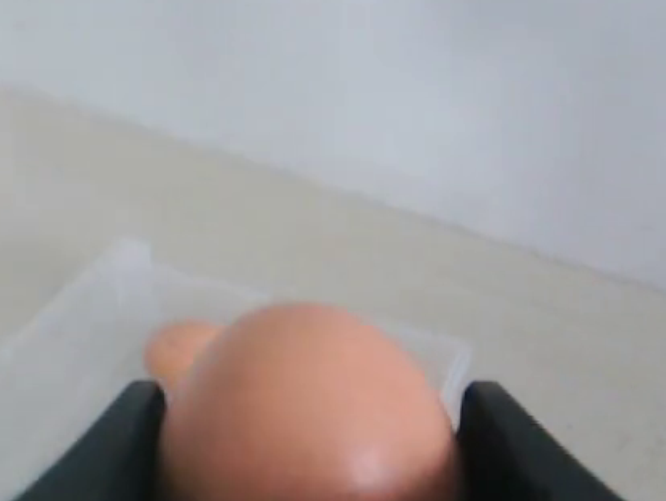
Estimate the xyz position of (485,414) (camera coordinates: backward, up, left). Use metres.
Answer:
(-0.106, -0.022, -0.020)

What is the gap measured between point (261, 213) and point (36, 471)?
11.09 inches

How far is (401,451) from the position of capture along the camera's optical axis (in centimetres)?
9.2

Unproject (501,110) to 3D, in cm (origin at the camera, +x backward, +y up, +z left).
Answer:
(-53.6, 9.5, -11.4)

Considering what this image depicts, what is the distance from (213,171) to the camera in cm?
72.1

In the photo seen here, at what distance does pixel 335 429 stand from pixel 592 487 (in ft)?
0.095

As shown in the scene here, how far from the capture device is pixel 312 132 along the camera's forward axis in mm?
653

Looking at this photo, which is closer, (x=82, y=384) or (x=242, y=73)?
(x=82, y=384)

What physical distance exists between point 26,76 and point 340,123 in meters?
0.438

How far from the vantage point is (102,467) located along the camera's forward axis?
8.9 cm

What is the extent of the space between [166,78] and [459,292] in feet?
1.164

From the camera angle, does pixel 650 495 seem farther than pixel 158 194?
No

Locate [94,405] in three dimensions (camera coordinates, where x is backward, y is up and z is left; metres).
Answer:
(-0.482, -0.093, 0.145)

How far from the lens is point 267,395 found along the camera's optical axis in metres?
0.092

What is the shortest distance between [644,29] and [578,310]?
0.182m

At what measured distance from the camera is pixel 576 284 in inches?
21.74

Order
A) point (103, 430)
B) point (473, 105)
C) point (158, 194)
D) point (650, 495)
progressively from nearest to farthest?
point (103, 430), point (650, 495), point (473, 105), point (158, 194)

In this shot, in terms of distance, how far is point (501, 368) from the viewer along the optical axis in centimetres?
48.8

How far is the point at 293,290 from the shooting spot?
56.4cm

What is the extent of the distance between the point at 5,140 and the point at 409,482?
2.619 feet

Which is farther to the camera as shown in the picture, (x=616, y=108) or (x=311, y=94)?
(x=311, y=94)

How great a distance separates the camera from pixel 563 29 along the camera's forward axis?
48.1cm

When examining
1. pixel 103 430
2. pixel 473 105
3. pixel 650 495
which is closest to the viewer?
pixel 103 430
